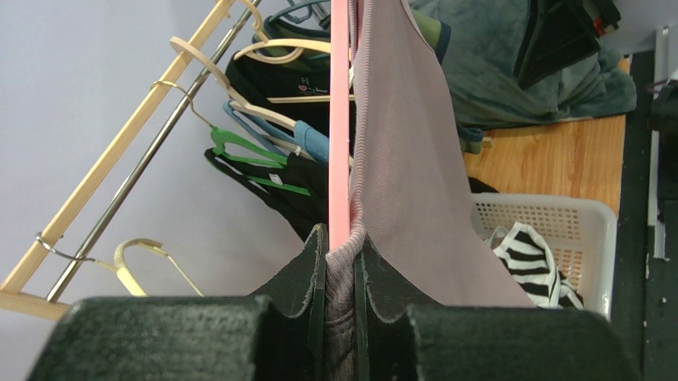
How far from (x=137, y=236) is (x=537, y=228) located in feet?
2.47

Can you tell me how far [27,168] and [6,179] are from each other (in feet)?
0.10

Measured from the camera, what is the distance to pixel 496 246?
656mm

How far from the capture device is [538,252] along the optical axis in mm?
589

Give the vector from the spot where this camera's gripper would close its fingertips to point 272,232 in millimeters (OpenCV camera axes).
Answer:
(-187, 82, 757)

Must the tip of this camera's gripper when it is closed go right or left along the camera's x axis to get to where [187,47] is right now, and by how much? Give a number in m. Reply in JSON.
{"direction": "left", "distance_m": 0.176}

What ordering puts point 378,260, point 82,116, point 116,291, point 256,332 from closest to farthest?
point 256,332 < point 378,260 < point 82,116 < point 116,291

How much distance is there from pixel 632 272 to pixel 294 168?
0.56 m

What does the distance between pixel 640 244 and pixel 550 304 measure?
0.654ft

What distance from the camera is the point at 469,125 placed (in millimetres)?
821

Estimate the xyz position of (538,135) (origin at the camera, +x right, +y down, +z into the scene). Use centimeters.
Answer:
(42.6, -12.9, 74.8)

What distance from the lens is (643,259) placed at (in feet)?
1.77

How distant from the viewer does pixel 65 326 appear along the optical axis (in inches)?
1.31

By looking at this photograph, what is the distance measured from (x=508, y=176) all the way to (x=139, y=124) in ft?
2.25

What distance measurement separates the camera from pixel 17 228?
1.757 feet

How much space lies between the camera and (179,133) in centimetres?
71.6

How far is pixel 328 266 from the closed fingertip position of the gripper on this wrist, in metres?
0.05

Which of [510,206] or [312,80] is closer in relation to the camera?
[312,80]

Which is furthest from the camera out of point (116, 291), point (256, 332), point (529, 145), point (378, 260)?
point (529, 145)

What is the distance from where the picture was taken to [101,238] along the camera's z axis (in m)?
0.62

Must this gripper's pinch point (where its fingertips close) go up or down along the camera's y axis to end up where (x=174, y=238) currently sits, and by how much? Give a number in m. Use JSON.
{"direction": "down", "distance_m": 0.075}

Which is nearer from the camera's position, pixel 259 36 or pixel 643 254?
pixel 259 36

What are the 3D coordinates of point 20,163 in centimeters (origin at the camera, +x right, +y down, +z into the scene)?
(-50.6, -4.8, 53.2)

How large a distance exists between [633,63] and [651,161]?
258 millimetres

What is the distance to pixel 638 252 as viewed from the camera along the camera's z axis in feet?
1.79

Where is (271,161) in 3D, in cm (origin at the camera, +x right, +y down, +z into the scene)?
(-8.9, -4.1, 42.7)

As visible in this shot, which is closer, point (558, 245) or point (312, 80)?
point (312, 80)
